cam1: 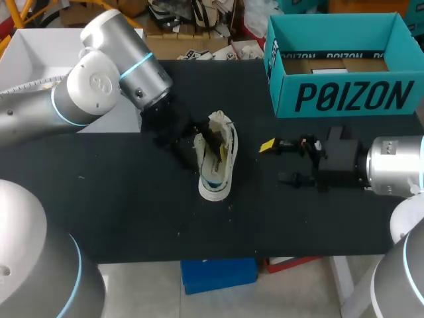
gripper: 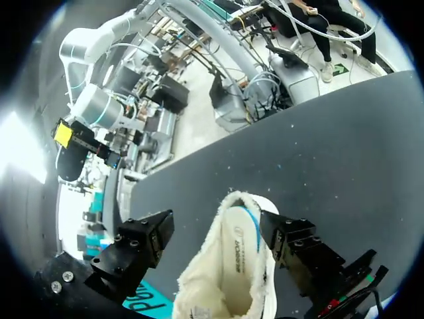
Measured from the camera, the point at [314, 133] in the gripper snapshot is 16.1 cm away.
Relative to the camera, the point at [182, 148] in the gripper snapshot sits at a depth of 173.2 cm.
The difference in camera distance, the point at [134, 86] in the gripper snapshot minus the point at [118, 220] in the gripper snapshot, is 70.8 cm.
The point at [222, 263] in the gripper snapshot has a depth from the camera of 14.1 cm.
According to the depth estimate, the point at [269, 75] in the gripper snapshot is 77.4 cm from the camera.
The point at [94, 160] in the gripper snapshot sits 269.7 cm from the camera.
